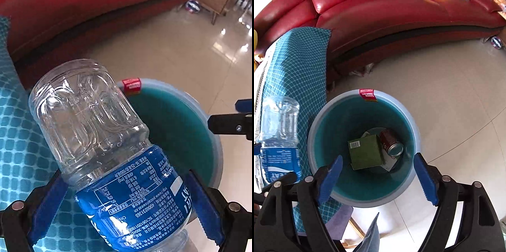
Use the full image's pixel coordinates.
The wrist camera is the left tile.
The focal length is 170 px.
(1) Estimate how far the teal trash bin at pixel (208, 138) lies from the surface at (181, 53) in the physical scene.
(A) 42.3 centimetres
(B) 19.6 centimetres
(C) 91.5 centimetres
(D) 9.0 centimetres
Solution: C
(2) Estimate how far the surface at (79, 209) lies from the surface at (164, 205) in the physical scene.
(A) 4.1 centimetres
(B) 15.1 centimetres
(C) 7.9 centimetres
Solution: C
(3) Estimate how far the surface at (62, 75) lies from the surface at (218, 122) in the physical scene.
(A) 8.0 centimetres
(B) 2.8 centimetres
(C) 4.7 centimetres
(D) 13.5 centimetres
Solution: D
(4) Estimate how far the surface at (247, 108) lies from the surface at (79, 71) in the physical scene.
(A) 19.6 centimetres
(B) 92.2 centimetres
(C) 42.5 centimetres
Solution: A
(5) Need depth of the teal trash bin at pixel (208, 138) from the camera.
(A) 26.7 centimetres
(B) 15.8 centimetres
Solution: A
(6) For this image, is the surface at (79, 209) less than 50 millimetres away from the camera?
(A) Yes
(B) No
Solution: B
